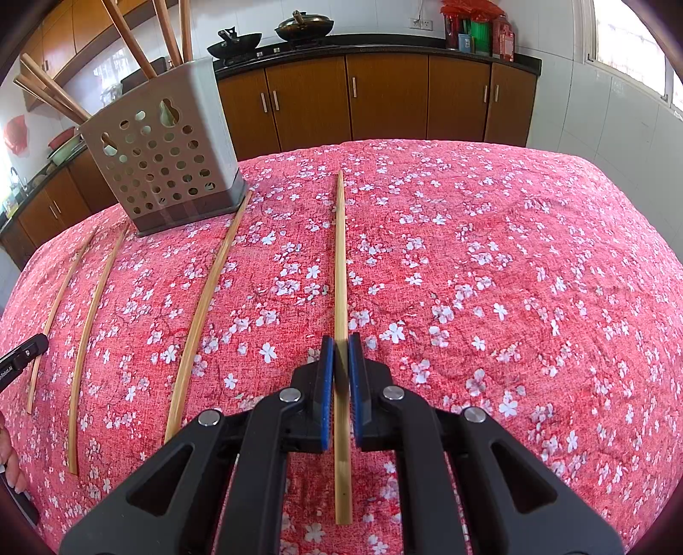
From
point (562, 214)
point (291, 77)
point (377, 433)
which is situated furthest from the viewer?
point (291, 77)

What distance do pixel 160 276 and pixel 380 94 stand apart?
131.2 cm

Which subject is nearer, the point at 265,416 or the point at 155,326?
the point at 265,416

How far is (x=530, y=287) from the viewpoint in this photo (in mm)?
140

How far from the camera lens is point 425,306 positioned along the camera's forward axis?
0.141 m

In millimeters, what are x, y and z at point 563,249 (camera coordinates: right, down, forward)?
(187, -24, 162)

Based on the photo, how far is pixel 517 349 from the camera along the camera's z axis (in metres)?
0.114

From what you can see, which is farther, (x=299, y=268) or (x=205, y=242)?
(x=205, y=242)

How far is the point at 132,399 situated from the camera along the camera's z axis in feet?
0.360

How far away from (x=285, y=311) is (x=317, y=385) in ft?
0.238

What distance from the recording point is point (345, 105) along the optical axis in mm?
1101

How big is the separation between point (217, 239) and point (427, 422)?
0.196 m

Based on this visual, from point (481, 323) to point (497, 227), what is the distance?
3.82 inches

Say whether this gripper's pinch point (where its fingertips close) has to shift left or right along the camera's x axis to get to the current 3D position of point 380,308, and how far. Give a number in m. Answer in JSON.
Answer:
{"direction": "right", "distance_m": 0.020}

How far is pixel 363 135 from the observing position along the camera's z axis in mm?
1242

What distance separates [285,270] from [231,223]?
3.23 inches

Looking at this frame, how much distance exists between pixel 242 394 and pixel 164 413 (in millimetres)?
52

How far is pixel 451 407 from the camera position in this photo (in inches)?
4.04

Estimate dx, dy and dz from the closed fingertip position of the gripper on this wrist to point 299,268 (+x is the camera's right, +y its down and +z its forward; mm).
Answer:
(-28, -42, 39)

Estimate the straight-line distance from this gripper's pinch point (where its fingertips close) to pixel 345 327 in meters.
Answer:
0.012

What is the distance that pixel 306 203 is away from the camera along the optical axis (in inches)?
8.54

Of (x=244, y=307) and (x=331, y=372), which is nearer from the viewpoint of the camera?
(x=331, y=372)

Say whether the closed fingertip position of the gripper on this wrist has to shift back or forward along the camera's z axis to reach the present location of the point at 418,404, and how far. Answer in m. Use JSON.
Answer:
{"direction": "back", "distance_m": 0.060}

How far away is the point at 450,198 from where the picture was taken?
0.692ft

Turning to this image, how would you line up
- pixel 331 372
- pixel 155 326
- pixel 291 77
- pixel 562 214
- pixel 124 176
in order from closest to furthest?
pixel 331 372 < pixel 155 326 < pixel 124 176 < pixel 562 214 < pixel 291 77

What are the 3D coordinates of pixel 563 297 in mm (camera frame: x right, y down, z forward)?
(151, 14, 132)

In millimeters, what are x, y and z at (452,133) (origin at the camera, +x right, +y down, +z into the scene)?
(634, -817, 1243)
